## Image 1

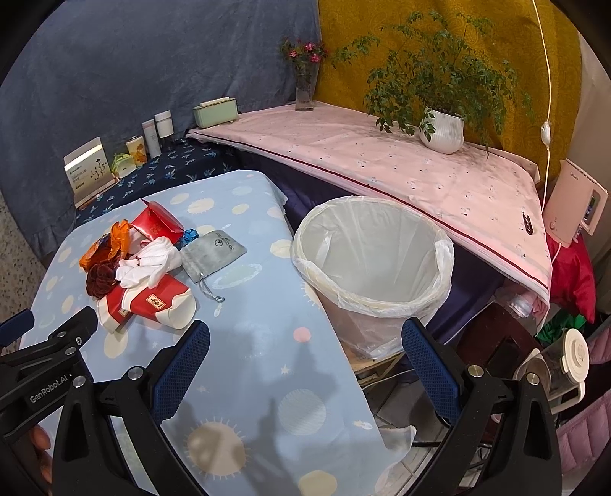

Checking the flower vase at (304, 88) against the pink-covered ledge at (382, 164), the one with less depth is the pink-covered ledge.
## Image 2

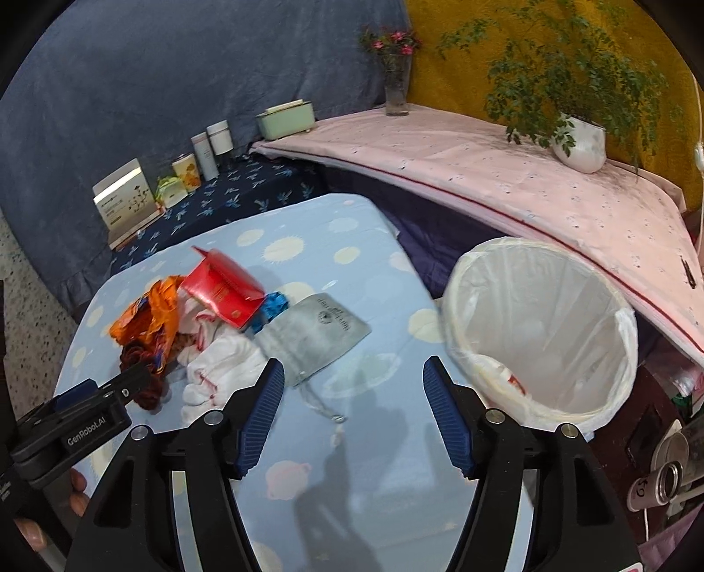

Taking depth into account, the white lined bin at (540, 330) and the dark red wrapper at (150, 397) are 548 mm apart.
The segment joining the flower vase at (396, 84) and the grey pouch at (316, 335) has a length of 1125 mm.
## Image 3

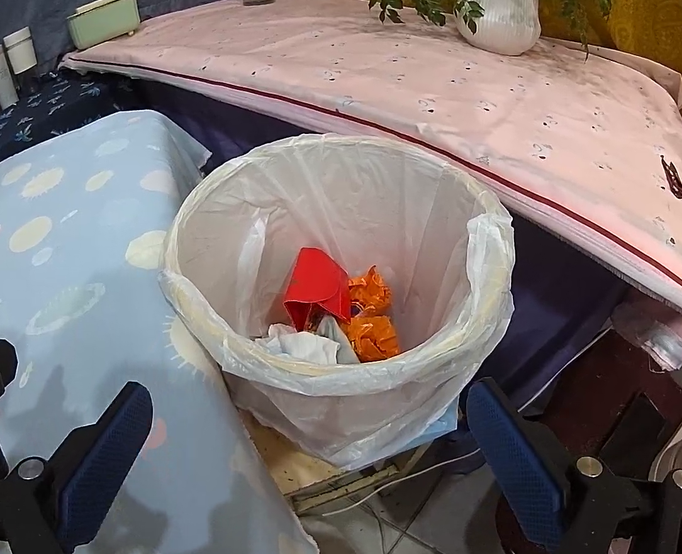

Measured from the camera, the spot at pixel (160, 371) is 205 mm away.
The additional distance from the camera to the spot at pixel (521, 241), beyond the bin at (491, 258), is 232 mm.
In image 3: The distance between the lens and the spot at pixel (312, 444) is 244 mm.
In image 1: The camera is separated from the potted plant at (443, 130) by 569 mm.
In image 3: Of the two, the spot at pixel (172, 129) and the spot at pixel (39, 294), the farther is the spot at pixel (172, 129).
